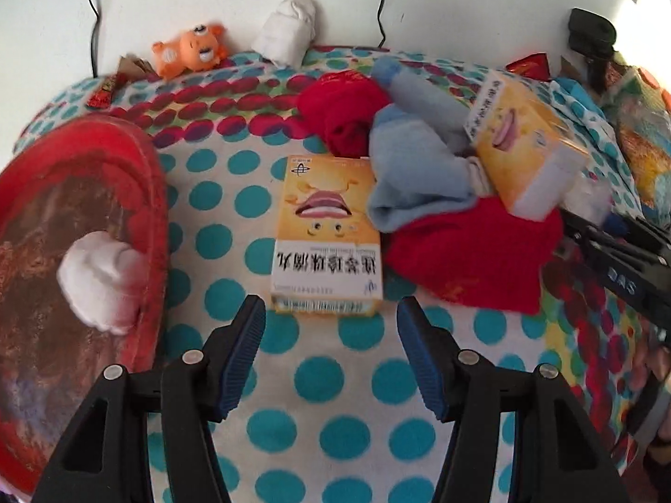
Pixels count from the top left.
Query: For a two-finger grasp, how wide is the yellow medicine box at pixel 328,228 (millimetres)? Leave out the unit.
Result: 50
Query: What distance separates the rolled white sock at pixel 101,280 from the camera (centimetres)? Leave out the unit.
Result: 10.2
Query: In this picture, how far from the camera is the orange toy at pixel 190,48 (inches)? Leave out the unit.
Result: 9.4
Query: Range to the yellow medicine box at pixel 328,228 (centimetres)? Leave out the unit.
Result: 13.9
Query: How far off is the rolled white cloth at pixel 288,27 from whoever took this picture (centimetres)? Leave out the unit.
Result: 23.5
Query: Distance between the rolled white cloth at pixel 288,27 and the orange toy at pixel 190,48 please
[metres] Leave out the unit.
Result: 0.109
